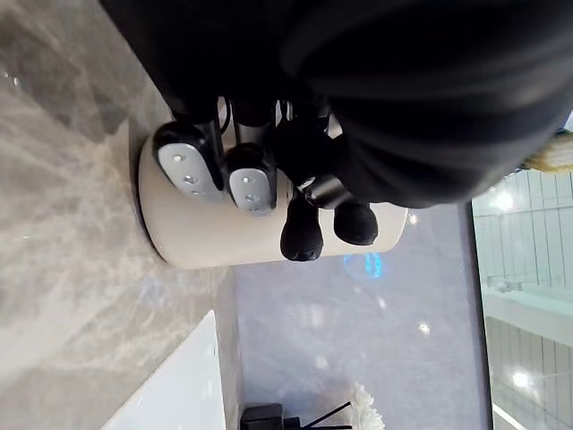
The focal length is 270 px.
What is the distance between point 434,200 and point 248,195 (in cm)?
6.8

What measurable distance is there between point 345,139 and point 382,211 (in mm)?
76

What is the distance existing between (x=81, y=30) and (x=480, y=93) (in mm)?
108

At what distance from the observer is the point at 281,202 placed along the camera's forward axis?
0.129 m

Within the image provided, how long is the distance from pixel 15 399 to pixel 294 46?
83 millimetres

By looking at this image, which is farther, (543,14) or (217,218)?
(217,218)

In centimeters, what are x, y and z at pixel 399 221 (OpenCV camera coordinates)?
(5.7, -0.2, 14.5)

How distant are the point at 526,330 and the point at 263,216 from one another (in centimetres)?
39.4

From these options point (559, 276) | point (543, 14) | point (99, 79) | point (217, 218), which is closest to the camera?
point (543, 14)

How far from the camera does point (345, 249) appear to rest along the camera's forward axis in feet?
0.485

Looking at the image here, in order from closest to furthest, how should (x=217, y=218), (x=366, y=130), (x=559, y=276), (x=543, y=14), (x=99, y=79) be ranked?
(x=543, y=14) < (x=366, y=130) < (x=99, y=79) < (x=217, y=218) < (x=559, y=276)

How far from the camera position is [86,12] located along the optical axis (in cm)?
8.3

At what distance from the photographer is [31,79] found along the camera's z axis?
0.060 m

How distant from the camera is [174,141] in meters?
0.087

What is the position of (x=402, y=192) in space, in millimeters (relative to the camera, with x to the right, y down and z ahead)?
(27, -8, 68)

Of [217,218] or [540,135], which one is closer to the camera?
[540,135]

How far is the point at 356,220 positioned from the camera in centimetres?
9.9

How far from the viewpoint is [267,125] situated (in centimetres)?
9.6

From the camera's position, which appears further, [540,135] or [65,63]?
[65,63]

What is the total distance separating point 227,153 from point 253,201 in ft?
0.075

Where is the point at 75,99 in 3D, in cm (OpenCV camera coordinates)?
(-6.2, -3.6, 7.6)

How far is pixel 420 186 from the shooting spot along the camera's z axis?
61 mm

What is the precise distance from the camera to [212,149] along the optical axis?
9.7 centimetres
